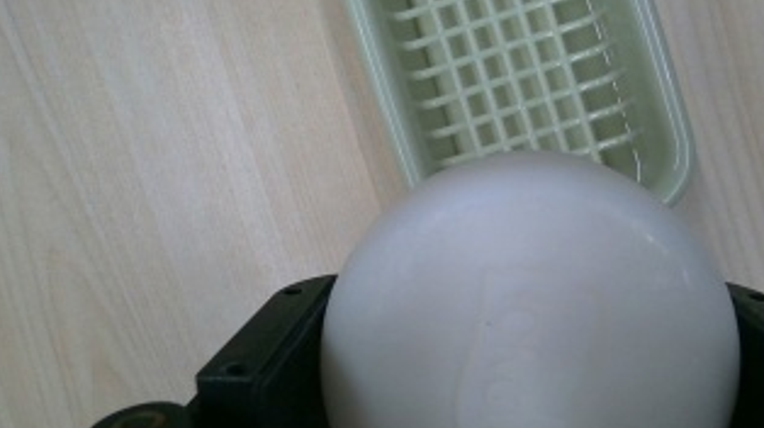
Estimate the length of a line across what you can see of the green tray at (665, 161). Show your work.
Real size ~ 8.7 cm
Edges: (375, 89), (677, 89)
Apparent size = 677 - 375 = 302 px
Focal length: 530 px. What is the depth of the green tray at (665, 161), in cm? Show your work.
Depth = focal length * real size / apparent size = 530 * 8.7 / 302 = 15.3 cm
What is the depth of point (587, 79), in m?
0.17
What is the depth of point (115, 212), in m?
0.19
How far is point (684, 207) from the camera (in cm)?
18.9
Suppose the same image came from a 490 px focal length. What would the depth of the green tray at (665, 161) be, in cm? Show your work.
Depth = focal length * real size / apparent size = 490 * 8.7 / 302 = 14.1 cm
